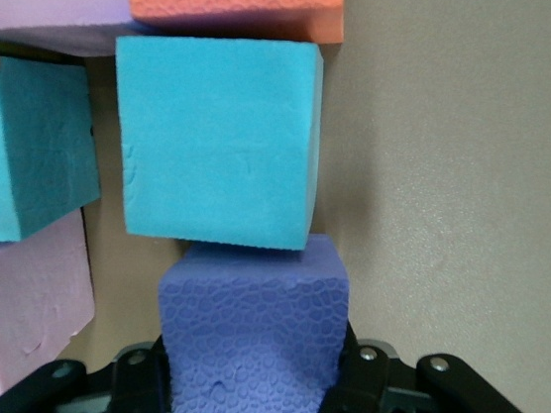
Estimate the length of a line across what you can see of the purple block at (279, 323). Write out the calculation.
Actual size ≈ 5.6 cm
Endpoints: (162, 323), (346, 323)
Size in the image = 346 - 162 = 184 px
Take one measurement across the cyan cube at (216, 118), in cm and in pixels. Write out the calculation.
Actual size ≈ 5.9 cm
Endpoints: (211, 241), (220, 40)
Size in the image = √((220 - 211)² + (241 - 40)²) = 201 px
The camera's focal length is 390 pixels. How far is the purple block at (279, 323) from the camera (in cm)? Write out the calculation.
Depth = focal length × actual size / size in the image = 390 × 5.6 / 184 = 11.9 cm
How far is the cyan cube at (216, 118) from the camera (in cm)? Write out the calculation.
Depth = focal length × actual size / size in the image = 390 × 5.9 / 201 = 11.4 cm
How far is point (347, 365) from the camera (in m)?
0.108
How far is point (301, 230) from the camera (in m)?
0.114
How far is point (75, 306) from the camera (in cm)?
18.2
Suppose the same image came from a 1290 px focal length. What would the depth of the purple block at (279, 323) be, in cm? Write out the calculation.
Depth = focal length × actual size / size in the image = 1290 × 5.6 / 184 = 39.3 cm
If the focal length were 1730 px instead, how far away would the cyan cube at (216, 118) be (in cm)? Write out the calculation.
Depth = focal length × actual size / size in the image = 1730 × 5.9 / 201 = 50.8 cm
